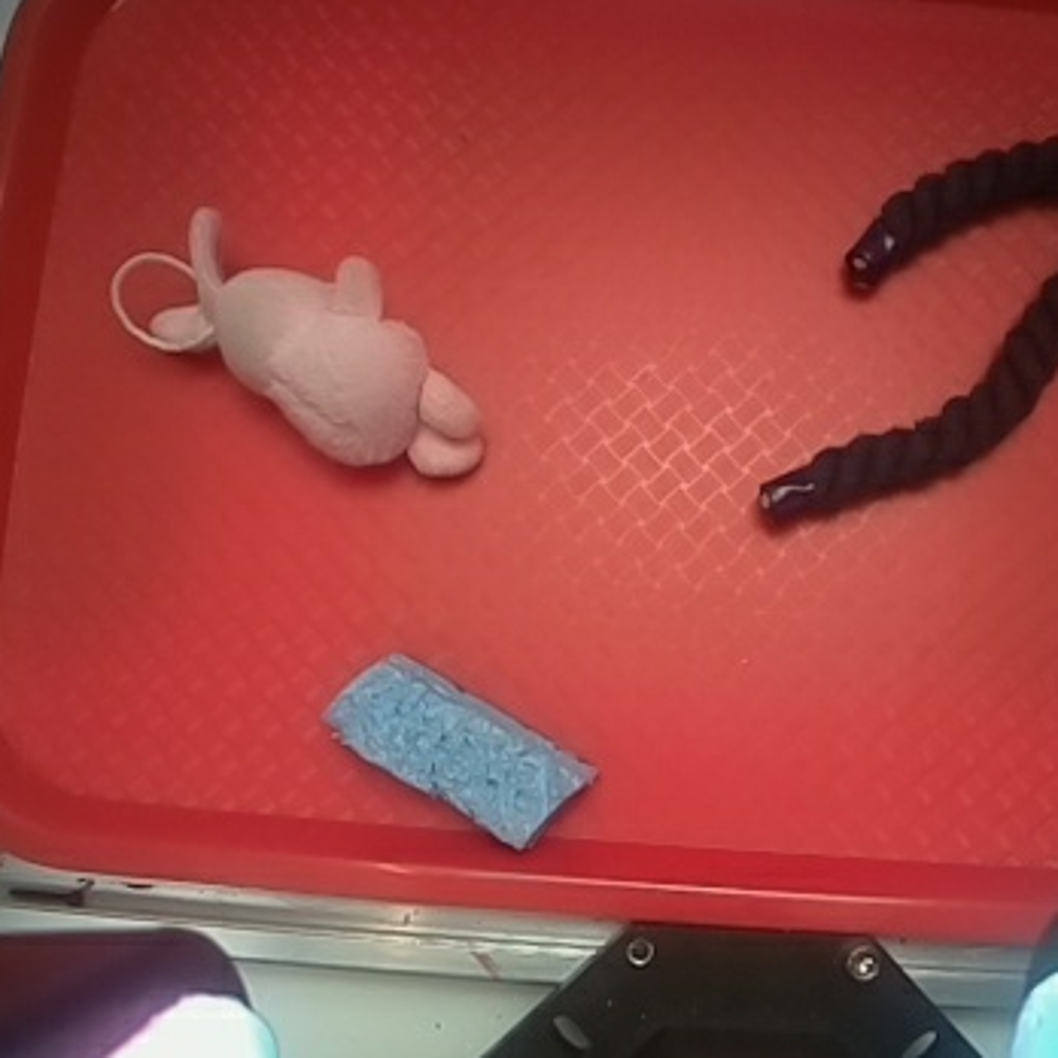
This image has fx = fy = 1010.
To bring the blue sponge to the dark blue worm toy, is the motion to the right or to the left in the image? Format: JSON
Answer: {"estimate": "right"}
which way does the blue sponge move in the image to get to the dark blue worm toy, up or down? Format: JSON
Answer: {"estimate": "up"}
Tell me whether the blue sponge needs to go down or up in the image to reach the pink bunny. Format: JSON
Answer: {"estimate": "up"}
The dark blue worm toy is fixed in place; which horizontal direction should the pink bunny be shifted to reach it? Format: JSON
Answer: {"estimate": "right"}
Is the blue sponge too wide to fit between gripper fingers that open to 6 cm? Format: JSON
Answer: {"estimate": false}
